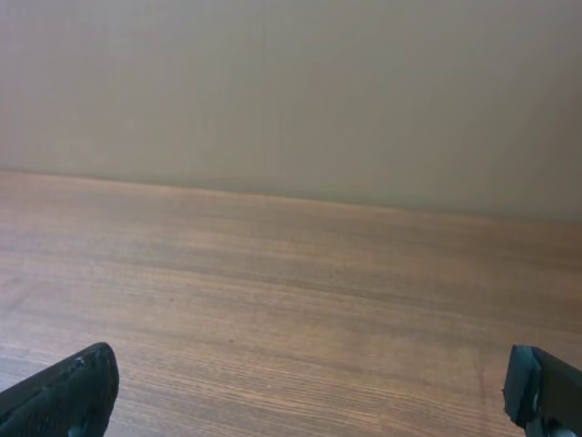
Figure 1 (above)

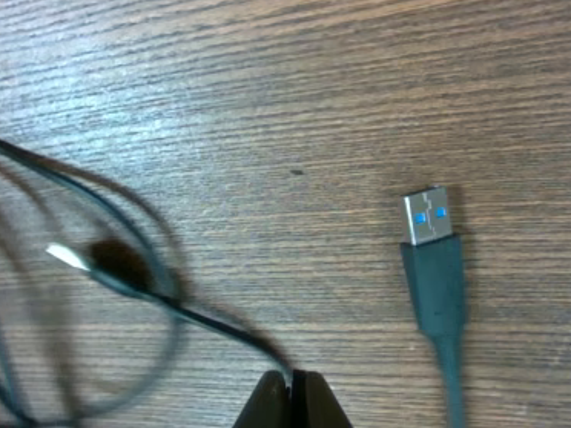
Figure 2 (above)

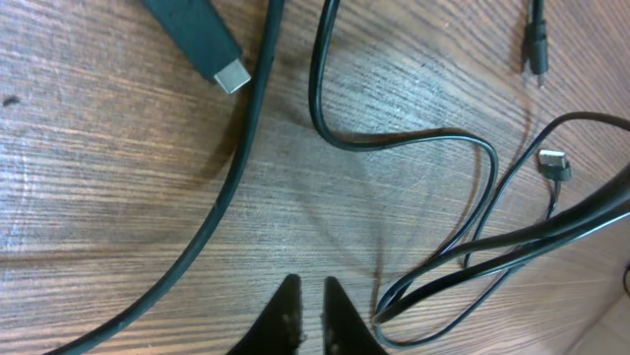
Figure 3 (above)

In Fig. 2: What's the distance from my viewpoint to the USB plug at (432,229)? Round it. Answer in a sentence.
That's 13 centimetres.

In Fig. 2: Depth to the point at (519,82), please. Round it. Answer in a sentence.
The depth is 12 centimetres.

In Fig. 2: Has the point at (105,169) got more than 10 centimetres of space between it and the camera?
Yep.

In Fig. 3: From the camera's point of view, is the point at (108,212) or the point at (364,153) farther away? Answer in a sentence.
The point at (364,153) is the farther one.

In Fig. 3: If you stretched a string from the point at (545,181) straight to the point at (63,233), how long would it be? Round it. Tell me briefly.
Looks like 26 centimetres.

